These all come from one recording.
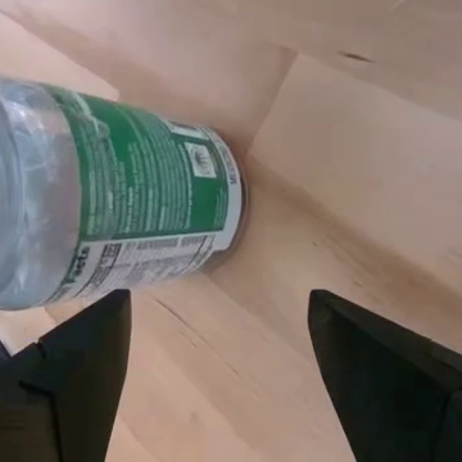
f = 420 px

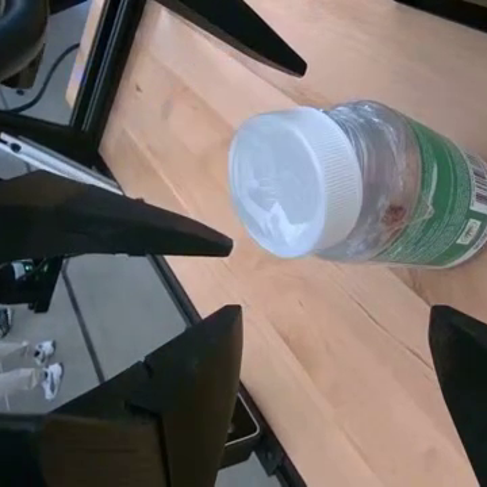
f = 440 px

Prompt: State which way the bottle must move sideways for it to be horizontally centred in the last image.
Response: Left

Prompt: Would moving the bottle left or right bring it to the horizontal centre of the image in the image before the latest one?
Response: Right

